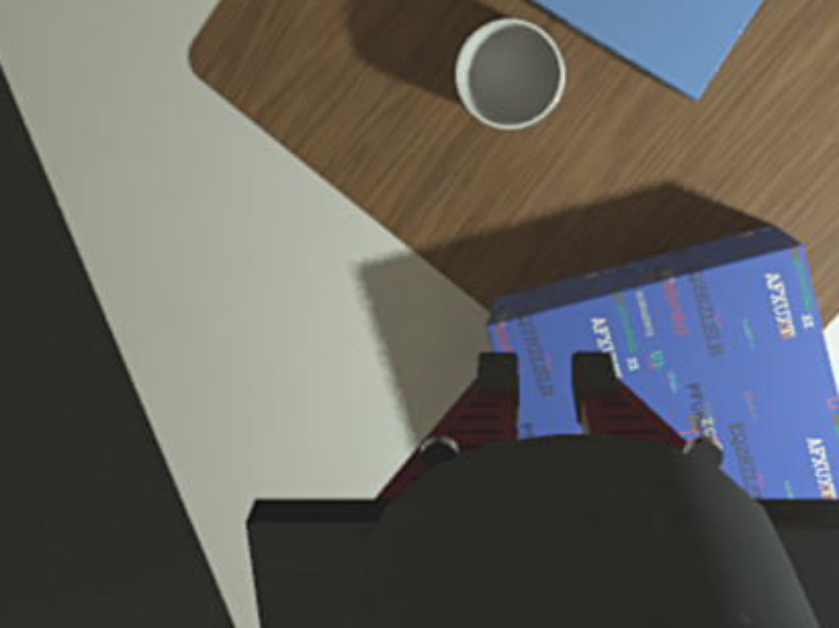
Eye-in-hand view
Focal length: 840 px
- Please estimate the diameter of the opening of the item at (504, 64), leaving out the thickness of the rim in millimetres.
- roughly 44 mm
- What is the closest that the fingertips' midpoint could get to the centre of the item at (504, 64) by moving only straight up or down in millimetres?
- roughly 67 mm
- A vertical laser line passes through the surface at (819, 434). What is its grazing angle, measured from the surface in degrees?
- roughly 90 degrees
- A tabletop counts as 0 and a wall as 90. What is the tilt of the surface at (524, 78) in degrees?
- roughly 0 degrees
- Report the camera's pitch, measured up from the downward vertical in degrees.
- roughly 19 degrees
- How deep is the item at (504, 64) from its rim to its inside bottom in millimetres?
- roughly 38 mm
